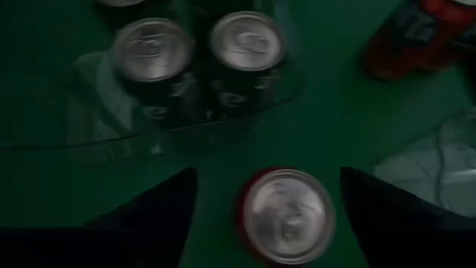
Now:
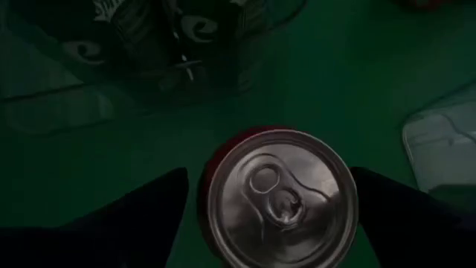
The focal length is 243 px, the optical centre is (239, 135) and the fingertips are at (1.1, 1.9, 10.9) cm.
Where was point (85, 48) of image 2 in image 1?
[158, 110]
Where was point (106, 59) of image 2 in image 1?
[166, 116]
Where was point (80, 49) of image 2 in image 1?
[153, 111]
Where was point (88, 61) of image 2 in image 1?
[154, 117]
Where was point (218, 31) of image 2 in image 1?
[245, 101]
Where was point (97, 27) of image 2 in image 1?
[170, 99]
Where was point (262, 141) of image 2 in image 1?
[275, 176]
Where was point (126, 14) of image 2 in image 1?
[188, 92]
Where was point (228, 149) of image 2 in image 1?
[253, 181]
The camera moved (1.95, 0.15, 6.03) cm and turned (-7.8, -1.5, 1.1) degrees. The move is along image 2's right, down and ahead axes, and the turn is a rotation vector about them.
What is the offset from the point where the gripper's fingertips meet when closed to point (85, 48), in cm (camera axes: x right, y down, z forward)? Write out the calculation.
Same point in image 1: (158, 110)
Lens distortion: small
Without the rotation = (158, 110) rotated by (7.8, 1.5, -1.1) degrees = (162, 78)
Parallax in x = 162 - 85 = 77 px
Pixels from centre = 162 - 239 = -77 px
Depth = (focal length × move right - pixels from centre × move ahead) / parallax = (243 × 1.95 - (-77) × 6.03) / 77 = (473.85 - (-464.31)) / 77 = 938.16 / 77 = 12.2 cm
Right of the camera = (x - centre x) × depth / focal length = (85 - 239) × 12.2 / 243 = -7.7 cm
Down from the camera = (y - centre y) × depth / focal length = (48 - 135) × 12.2 / 243 = -4.4 cm
Offset = (right, down, depth) - fingertips = (-7.7, -4.4, 12.2) - (1.1, 1.9, 10.9) = (-8.8, -6.3, 1.3) cm
Between the fingers? no
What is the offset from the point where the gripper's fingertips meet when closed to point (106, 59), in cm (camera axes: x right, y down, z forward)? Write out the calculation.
Same point in image 1: (166, 116)
Lens distortion: small
Without the rotation = (166, 116) rotated by (7.8, 1.5, -1.1) degrees = (171, 84)
Parallax in x = 171 - 106 = 65 px
Pixels from centre = 171 - 239 = -68 px
Depth = (focal length × move right - pixels from centre × move ahead) / parallax = (243 × 1.95 - (-68) × 6.03) / 65 = (473.85 - (-410.04)) / 65 = 883.89 / 65 = 13.6 cm
Right of the camera = (x - centre x) × depth / focal length = (106 - 239) × 13.6 / 243 = -7.4 cm
Down from the camera = (y - centre y) × depth / focal length = (59 - 135) × 13.6 / 243 = -4.3 cm
Offset = (right, down, depth) - fingertips = (-7.4, -4.3, 13.6) - (1.1, 1.9, 10.9) = (-8.5, -6.2, 2.7) cm
Between the fingers? no
